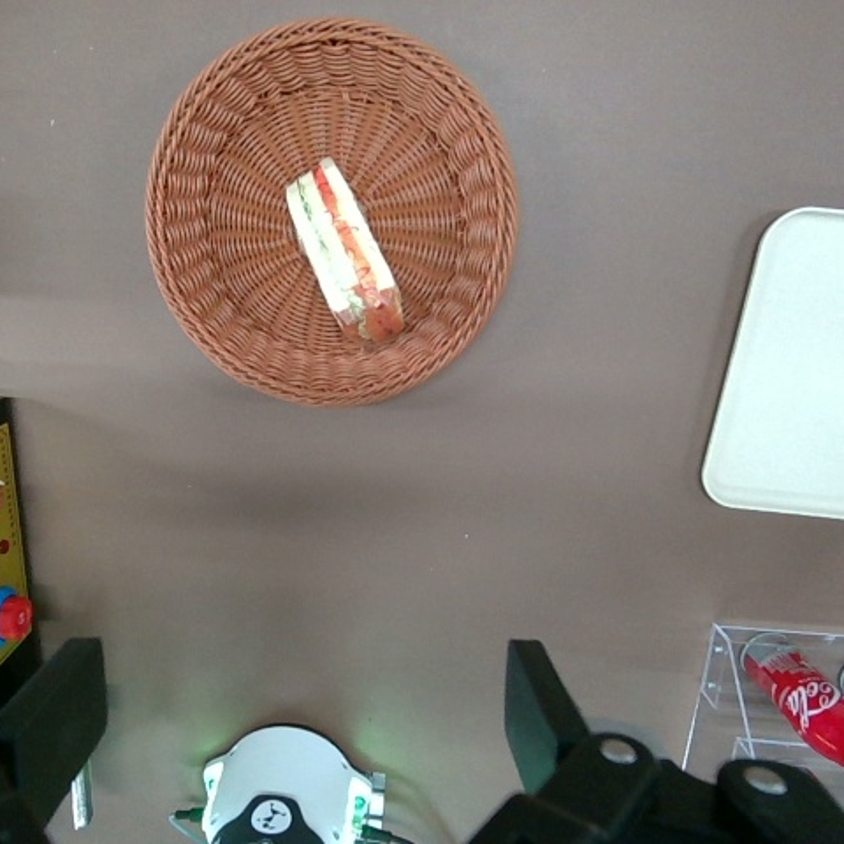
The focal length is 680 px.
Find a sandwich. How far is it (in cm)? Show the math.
Location: (343, 252)
Edges: (304, 174), (384, 340)
Size in the image = √((384 - 304)² + (340 - 174)²) = 184 px
True size ≈ 14.6 cm
Depth = focal length × true size / size in the image = 680 × 14.6 / 184 = 54.0 cm
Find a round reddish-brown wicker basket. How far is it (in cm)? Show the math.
Location: (218, 299)
Edges: (145, 212), (516, 212)
Size in the image = 516 - 145 = 371 px
True size ≈ 29.2 cm
Depth = focal length × true size / size in the image = 680 × 29.2 / 371 = 53.5 cm
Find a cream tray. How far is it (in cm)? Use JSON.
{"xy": [832, 370], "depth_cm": 59.0}
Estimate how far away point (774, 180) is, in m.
0.551
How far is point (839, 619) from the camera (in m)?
0.662
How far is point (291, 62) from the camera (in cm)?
52.3
